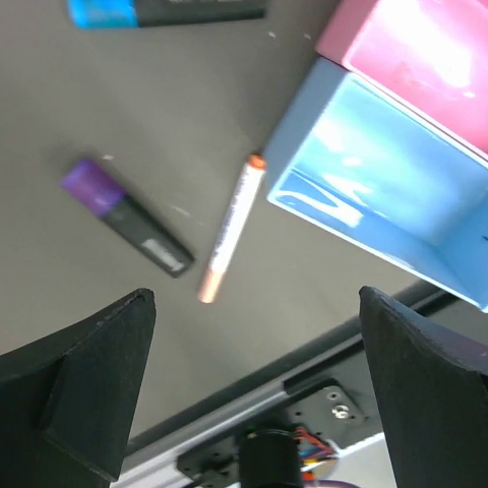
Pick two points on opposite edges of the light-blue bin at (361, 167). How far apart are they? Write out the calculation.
True size ~ 7.6 cm
Opposite edges: (379, 256), (453, 134)
Size in pixels = sqrt((453 - 379)**2 + (256 - 134)**2) = 143 px
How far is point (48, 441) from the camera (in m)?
0.074
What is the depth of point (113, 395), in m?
0.106
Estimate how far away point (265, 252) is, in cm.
31.0
